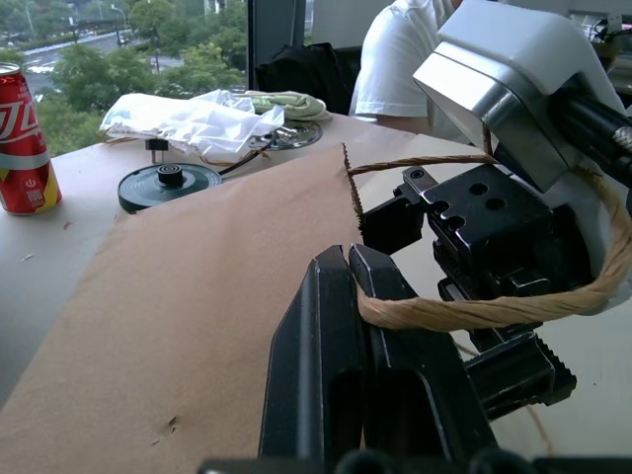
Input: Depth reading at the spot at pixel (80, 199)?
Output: 433 mm
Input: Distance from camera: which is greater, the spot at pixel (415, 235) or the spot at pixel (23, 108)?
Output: the spot at pixel (23, 108)
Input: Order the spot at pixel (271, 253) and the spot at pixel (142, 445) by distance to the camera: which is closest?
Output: the spot at pixel (142, 445)
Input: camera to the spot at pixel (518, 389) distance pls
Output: 103 mm
